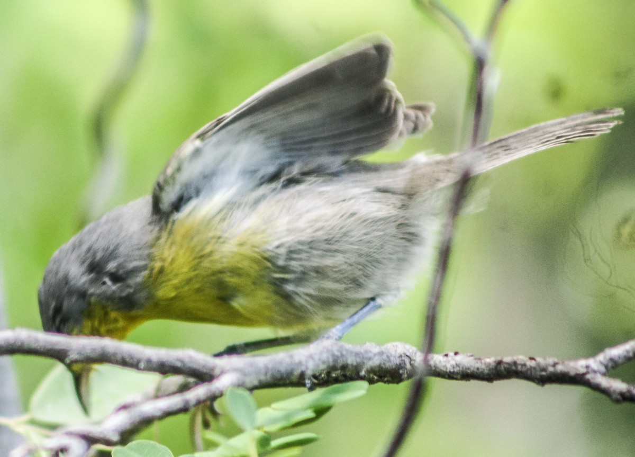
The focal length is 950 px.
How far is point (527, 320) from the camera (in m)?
0.186
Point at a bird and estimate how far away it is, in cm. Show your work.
Location: (278, 209)
Opposite edges: (42, 311), (620, 111)
Span in pixels = √((620 − 42)² + (311 − 111)²) = 612 px
Physical span ≈ 11.8 cm
Distance = focal length × physical span / span in pixels = 950 × 11.8 / 612 = 18.3 cm
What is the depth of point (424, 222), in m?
0.189
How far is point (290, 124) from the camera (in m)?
0.172
